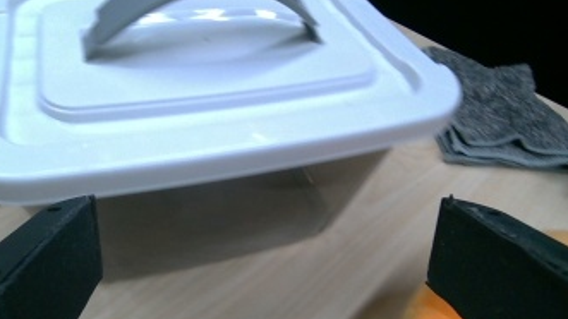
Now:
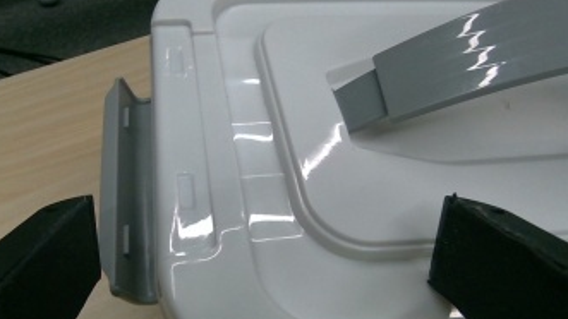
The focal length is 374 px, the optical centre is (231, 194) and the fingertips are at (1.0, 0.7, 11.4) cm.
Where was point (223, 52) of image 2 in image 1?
[16, 24]
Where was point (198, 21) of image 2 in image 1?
out of view
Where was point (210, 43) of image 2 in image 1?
[1, 18]
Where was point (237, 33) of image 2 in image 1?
[29, 14]
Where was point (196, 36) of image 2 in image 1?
out of view
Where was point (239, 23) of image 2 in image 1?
[31, 8]
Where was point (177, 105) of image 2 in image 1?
out of view
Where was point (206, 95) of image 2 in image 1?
out of view
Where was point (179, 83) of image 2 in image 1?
out of view
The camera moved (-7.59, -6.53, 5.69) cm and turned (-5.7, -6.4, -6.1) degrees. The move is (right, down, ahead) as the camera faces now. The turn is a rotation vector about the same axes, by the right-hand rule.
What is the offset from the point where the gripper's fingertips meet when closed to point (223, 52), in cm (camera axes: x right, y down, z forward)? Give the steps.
Same point in image 1: (16, 24)
Lens distortion: small
With the camera's turn undone = (16, 24) rotated by (5.7, 6.4, 6.1) degrees = (79, -32)
Parallax in x = 79 - 223 = -144 px
Pixels from centre = 79 - 231 = -152 px
Depth = (focal length * move right - pixels from centre * move ahead) / parallax = (374 * (-7.59) - (-152) * 5.69) / (-144) = (-2838.66 - (-864.88)) / (-144) = -1973.78 / (-144) = 13.7 cm
Right of the camera = (x - centre x) * depth / focal length = (223 - 231) * 13.7 / 374 = -0.3 cm
Down from the camera = (y - centre y) * depth / focal length = (52 - 194) * 13.7 / 374 = -5.2 cm
From the fingertips = (right, down, depth) - fingertips = (-0.3, -5.2, 13.7) - (1.0, 0.7, 11.4) = (-1.3, -5.9, 2.3) cm
Would closing now pinch that exact spot? no
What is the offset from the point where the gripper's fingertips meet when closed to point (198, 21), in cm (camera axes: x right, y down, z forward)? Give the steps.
Same point in image 1: out of view, so can't triangulate
Estimated depth ~ 13.9 cm
Right of the camera = (x - centre x) * depth / focal length = (198 - 231) * 13.9 / 374 = -1.2 cm
Down from the camera = (y - centre y) * depth / focal length = (21 - 194) * 13.9 / 374 = -6.4 cm
From the fingertips = (right, down, depth) - fingertips = (-1.2, -6.4, 13.9) - (1.0, 0.7, 11.4) = (-2.2, -7.1, 2.5) cm
Would closing now pinch that exact spot? no
